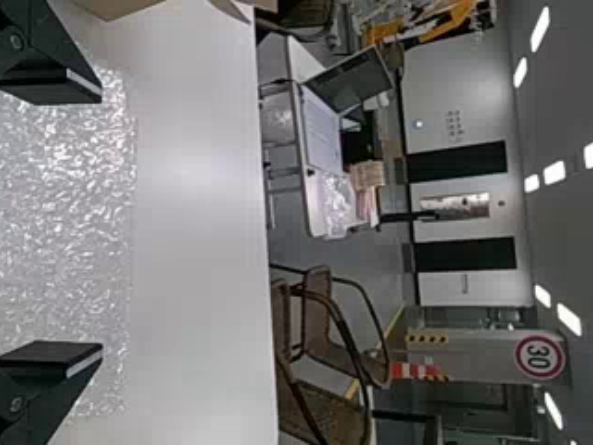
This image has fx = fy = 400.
<question>Is a grey column in the frame?</question>
<answer>yes</answer>
<question>Work out how far the spot at pixel [95, 234] is from the camera's viewpoint.</question>
<answer>32.1 cm or so.</answer>
<question>How far is the spot at pixel [67, 110] from me, looking through this camera?</question>
<answer>Depth: 30.9 cm.</answer>
<question>Tell me which of the spot at pixel [254, 121] and the round sign sits nearer to the lens.</question>
<answer>The spot at pixel [254, 121].</answer>
